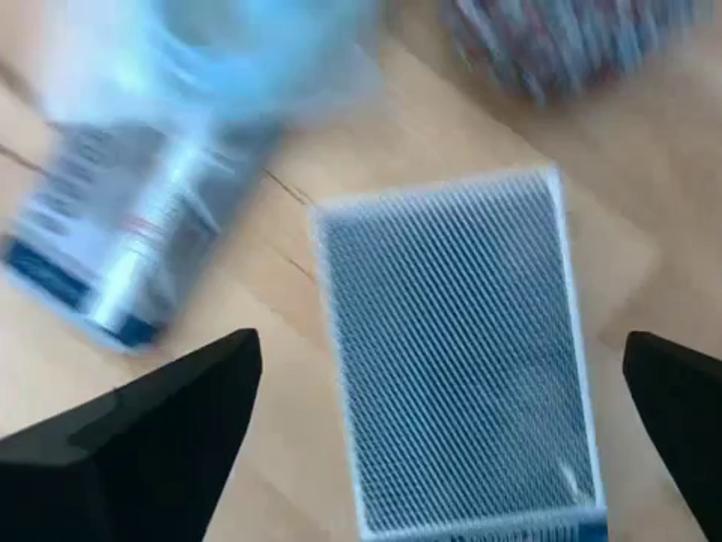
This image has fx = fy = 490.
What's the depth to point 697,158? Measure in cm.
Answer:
approximately 13.4 centimetres
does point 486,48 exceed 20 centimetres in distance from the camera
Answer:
no
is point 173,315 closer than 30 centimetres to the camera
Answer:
yes
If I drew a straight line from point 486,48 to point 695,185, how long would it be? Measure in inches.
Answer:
approximately 2.9 inches
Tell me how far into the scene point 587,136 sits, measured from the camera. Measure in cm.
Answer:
approximately 13.9 centimetres
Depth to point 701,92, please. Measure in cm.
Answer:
approximately 13.3 centimetres
